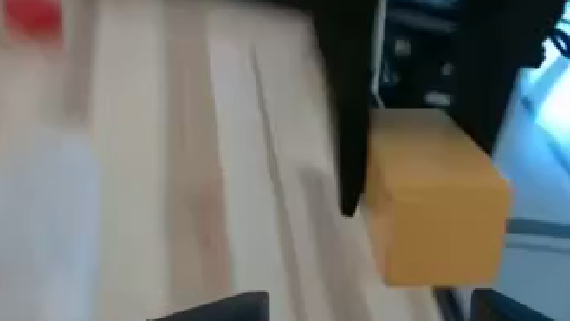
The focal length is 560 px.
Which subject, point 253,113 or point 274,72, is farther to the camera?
point 274,72

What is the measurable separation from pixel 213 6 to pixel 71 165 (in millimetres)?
253

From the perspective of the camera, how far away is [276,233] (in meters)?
0.375

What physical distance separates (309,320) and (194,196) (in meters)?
0.112

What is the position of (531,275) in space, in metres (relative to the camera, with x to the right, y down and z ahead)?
(0.780, 0.360, 1.706)

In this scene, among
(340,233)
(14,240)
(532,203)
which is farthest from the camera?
(532,203)

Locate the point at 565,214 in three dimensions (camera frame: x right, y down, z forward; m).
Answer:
(1.034, 0.196, 1.996)

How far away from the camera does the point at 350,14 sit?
0.510 ft

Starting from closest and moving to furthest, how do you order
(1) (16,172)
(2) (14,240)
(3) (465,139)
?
1. (3) (465,139)
2. (2) (14,240)
3. (1) (16,172)

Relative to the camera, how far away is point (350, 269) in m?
0.373

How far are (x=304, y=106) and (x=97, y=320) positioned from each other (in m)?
0.262

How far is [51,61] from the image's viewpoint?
42.8 centimetres

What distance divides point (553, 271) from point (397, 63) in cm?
141.2

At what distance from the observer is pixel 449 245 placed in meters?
0.136

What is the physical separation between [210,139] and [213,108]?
0.036m

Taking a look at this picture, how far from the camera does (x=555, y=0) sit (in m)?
0.155

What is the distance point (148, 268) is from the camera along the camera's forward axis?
1.066 ft

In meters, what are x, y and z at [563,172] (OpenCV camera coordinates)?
(1.123, 0.048, 2.199)

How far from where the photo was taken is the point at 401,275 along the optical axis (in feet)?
0.453

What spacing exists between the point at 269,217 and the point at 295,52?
216mm

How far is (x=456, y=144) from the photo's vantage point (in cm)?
15.7

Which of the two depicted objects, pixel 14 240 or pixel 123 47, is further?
pixel 123 47

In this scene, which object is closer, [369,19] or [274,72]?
[369,19]
